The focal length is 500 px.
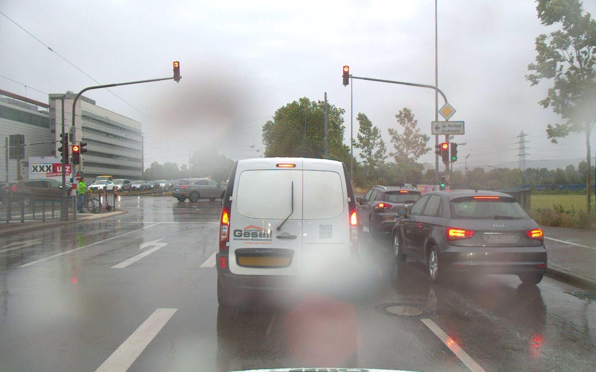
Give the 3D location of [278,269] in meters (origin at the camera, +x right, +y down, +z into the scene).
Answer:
(-0.27, 0.94, 5.71)

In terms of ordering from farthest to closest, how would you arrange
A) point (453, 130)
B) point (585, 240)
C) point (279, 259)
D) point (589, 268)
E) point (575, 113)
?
point (453, 130)
point (575, 113)
point (585, 240)
point (589, 268)
point (279, 259)

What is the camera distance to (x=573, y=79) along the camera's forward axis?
16.4 m

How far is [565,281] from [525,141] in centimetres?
1639

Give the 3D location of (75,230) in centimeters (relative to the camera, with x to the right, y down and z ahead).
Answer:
(-1026, 206, 2264)

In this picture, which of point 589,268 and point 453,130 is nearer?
point 589,268

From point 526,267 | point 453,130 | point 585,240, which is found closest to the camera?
point 526,267

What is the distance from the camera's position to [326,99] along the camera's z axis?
220 ft

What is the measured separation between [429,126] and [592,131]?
762cm

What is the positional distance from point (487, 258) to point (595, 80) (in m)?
13.2

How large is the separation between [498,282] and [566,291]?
96 cm

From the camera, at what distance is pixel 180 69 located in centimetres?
2235

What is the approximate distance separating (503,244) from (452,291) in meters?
0.98

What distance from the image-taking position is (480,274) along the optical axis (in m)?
7.34

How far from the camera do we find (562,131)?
17652mm

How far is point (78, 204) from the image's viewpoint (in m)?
23.0

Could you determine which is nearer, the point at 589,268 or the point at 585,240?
the point at 589,268

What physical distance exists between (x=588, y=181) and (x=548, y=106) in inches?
133

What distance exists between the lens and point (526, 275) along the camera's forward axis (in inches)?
305

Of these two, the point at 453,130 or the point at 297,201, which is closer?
the point at 297,201

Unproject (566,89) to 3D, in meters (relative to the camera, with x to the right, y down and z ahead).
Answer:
(9.15, -3.08, 17.40)

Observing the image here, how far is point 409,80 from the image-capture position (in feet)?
76.3

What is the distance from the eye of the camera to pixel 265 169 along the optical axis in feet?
19.1
